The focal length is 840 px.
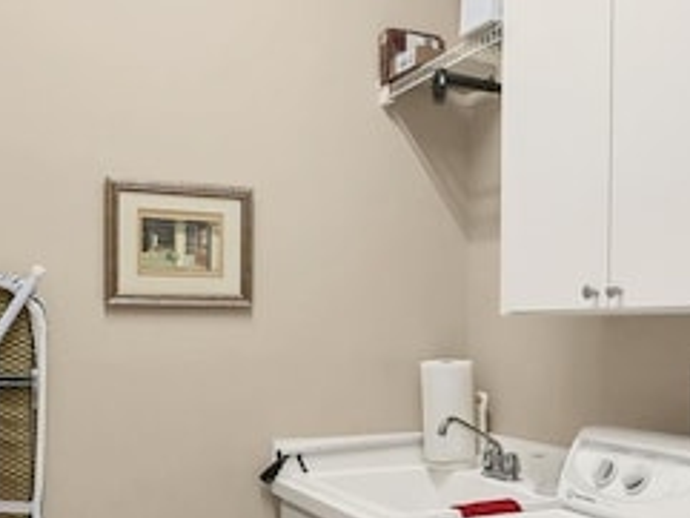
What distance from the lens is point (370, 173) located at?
261cm

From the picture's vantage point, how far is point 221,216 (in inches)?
94.2

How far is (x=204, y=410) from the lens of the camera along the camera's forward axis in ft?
7.61

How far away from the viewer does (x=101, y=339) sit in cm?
223

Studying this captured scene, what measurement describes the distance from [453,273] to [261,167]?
0.69 metres

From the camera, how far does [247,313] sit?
2.39 m

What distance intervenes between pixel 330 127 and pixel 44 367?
1061 millimetres

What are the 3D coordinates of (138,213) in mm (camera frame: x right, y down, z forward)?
(-539, -106, 2303)

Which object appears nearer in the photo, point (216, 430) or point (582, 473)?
point (582, 473)

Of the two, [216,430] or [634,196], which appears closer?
[634,196]

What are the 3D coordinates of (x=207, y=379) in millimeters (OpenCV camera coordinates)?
(-376, 343, 2333)

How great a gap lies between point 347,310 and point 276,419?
391mm

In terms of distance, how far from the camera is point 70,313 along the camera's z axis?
2206 millimetres

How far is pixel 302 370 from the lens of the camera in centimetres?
244

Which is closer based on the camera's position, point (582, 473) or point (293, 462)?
point (582, 473)

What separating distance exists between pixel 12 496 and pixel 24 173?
2.66 ft

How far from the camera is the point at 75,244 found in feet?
7.34

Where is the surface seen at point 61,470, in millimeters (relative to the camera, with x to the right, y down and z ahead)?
(-725, 553, 2151)

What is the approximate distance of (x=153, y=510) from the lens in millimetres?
2233

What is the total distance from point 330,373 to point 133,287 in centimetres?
61

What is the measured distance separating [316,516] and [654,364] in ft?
2.97
